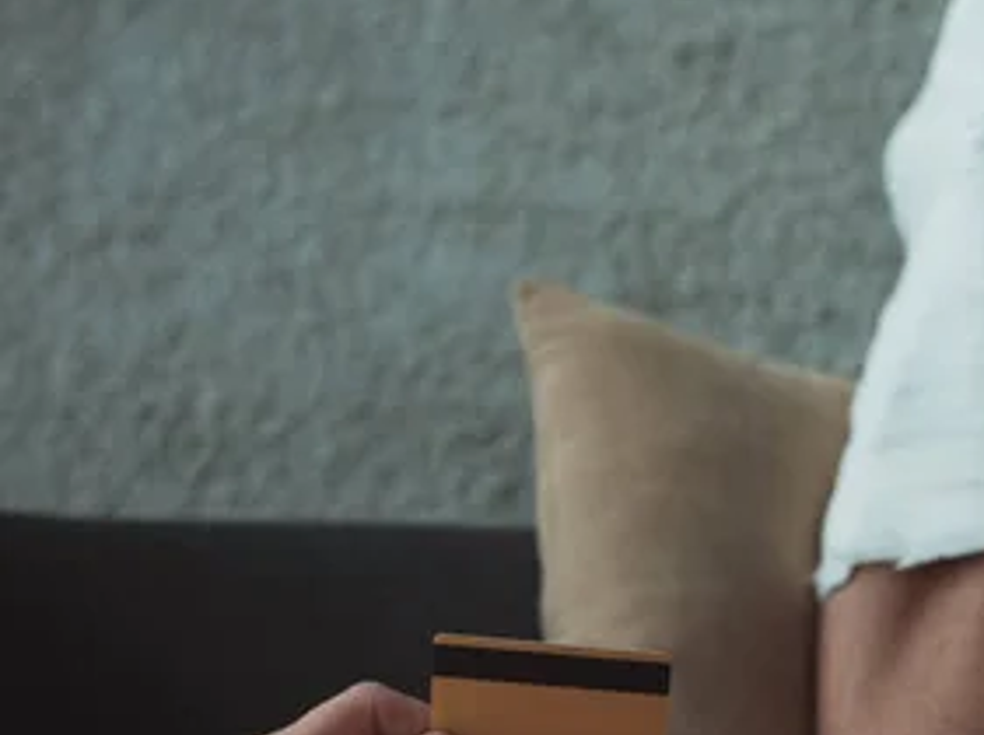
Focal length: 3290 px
Hey, which is nearer the camera, the beige pillow or the gold credit card @ (555, 708)? Answer: the gold credit card
The beige pillow @ (744, 638) to the gold credit card @ (555, 708), how far in metres? Answer: around 0.3 meters
